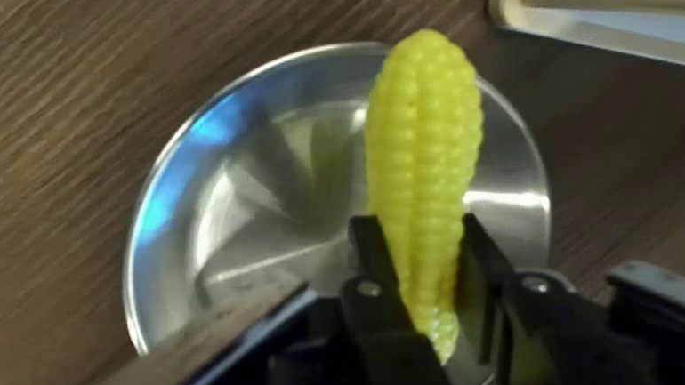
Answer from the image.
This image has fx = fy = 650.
(1) The surface at (x=309, y=150) — depth in metres? Digits only.
Solution: 0.207
(2) farther from camera: the surface at (x=553, y=295) or the surface at (x=152, y=324)?
Solution: surface at (x=152, y=324)
(3) For this photo, is the surface at (x=374, y=286) or the surface at (x=389, y=24) closer to the camera?
Solution: surface at (x=374, y=286)
(4) How far from the camera would you say the surface at (x=13, y=207) is in metres? Digits only.
Solution: 0.189
(5) Does the surface at (x=255, y=69) fall at a range of less than 0.08m from the camera?
Solution: No
